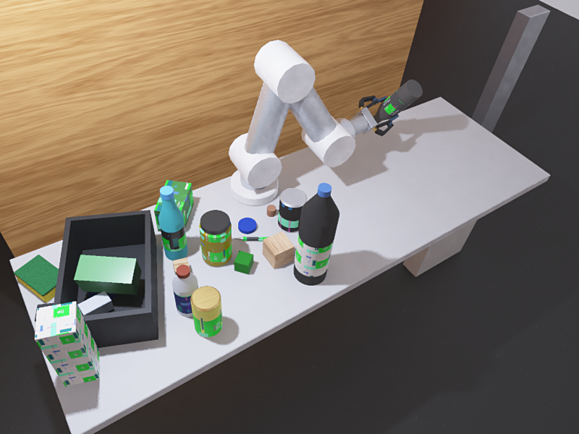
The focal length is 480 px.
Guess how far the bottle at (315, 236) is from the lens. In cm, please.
109.7 cm.
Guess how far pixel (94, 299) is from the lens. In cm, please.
111.6 cm.
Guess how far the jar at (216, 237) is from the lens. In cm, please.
116.7 cm.
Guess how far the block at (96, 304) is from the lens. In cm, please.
110.8 cm.
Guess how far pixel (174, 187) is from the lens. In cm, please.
132.3 cm.
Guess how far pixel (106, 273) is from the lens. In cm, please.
109.6 cm.
